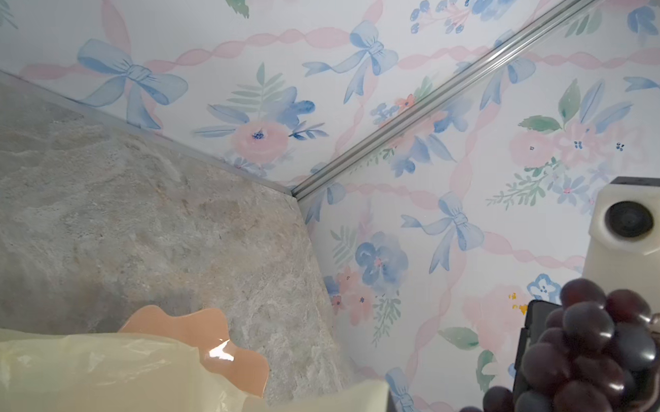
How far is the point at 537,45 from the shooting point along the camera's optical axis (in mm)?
760

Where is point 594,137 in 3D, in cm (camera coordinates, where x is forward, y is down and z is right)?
(65.8, -13.7, 56.9)

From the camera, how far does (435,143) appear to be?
0.85 m

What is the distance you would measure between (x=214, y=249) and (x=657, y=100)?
0.91 meters

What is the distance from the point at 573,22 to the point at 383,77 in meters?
0.47

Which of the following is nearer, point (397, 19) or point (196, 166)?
point (397, 19)

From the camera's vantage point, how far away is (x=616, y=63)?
0.66 meters

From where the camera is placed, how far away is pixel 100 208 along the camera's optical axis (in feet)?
1.62

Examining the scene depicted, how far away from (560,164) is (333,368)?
644 millimetres

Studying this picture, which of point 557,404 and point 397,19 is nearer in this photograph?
point 557,404

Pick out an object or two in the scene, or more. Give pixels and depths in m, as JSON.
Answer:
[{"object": "brown stem", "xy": [658, 365], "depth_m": 0.119}]

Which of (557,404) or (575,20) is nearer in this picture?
(557,404)

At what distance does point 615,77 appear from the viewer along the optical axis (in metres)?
0.66

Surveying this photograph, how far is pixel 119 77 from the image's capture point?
0.56 m

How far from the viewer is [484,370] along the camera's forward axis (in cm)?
69.0

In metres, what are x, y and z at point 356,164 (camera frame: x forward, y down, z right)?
(0.957, -0.109, 0.081)

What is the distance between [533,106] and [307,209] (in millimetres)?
644

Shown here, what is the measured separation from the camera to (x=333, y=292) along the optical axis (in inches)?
36.28
